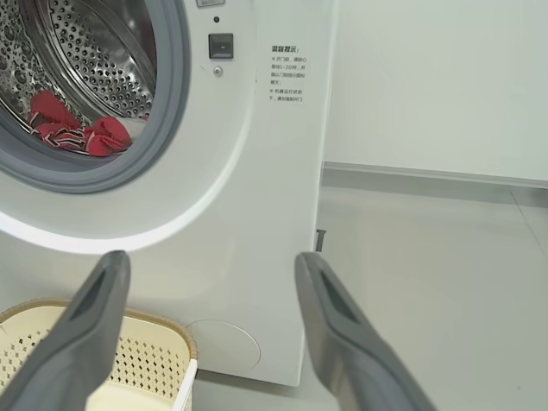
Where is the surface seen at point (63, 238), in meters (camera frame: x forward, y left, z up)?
(0.495, 0.262, -0.041)

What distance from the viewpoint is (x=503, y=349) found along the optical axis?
0.69 meters

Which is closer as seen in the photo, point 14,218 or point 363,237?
point 14,218

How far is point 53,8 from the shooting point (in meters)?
0.67

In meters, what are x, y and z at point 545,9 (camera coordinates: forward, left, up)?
(0.840, -0.473, 0.344)

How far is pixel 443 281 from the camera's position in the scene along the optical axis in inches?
32.26

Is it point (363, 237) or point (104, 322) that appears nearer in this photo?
point (104, 322)

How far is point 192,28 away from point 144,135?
11.2cm

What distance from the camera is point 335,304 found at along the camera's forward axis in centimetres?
9.0

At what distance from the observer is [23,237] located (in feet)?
1.60

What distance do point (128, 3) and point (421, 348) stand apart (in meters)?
0.70

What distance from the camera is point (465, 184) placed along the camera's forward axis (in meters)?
1.13

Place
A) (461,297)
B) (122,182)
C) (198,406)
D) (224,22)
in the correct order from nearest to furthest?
(224,22) → (122,182) → (198,406) → (461,297)

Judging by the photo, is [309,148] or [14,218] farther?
[14,218]

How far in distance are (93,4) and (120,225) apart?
0.42 metres

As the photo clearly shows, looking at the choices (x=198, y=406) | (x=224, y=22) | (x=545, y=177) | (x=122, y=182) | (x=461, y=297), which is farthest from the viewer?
(x=545, y=177)

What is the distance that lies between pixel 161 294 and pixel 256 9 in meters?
0.33

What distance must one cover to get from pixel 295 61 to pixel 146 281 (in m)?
0.30

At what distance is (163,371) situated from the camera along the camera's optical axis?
1.764ft

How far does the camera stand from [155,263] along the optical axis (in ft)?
1.57

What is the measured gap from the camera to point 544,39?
0.87 metres

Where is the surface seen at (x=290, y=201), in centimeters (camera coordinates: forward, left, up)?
(41.6, -1.4, 0.3)

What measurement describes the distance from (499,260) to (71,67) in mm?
862
